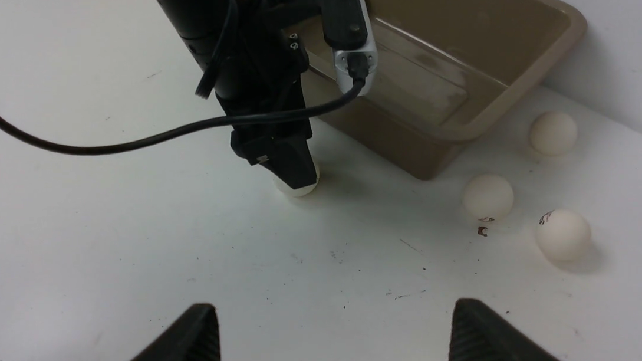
Please report the distance between the lens and point (34, 347). Report lengths in cm. Reply in plain English.
The depth at point (34, 347) is 37.2 cm.
Which of these two is further from the camera: point (230, 4), the bin located at (520, 81)? Reply in plain English.
Depth comparison of point (230, 4) and the bin located at (520, 81): the farther is the bin located at (520, 81).
Relative to the camera, is point (471, 48) farther off than point (584, 285)? Write 1 for yes and 0 for no.
1
Give me the range from the camera to point (222, 150). Report lengths in cm. Reply in plain English.
The distance between the lens and point (222, 150) is 49.4 cm.
Depth to point (434, 286), please. Report lengths in cm. Reply in plain English.
Along the camera's viewing axis, point (434, 286) is 41.2 cm out.
The bin located at (520, 81) to point (222, 150), how far in cm? Reply in plain English.
The direct distance between the bin located at (520, 81) and point (222, 150) works out to 26.2 cm.
I'd like to know the distance between point (584, 285) and point (471, 48). Report lengths in cm. Reply in plain English.
Point (584, 285) and point (471, 48) sit about 27.4 cm from each other.
i need the depth for point (499, 336)
Report lengths in cm. Reply in plain English.
Point (499, 336) appears at a camera distance of 9.4 cm.
